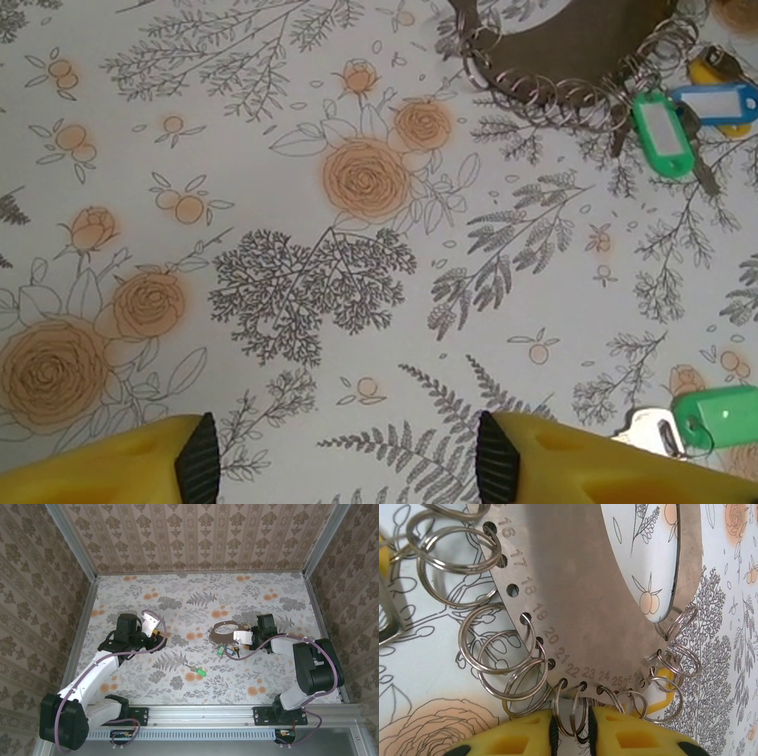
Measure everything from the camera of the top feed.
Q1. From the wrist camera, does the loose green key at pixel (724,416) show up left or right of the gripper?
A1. Right.

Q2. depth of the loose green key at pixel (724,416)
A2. About 0.245 metres.

